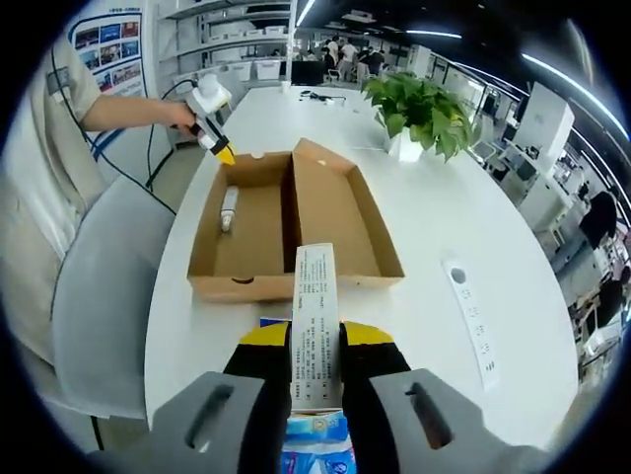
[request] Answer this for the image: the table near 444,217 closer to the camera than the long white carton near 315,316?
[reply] no
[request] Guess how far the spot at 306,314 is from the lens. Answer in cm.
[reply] ~12 cm
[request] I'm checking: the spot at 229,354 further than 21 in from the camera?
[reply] no
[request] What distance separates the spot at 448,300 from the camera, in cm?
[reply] ~32 cm
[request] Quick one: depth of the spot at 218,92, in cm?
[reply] ~29 cm
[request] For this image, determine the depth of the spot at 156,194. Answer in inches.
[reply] ~61 in
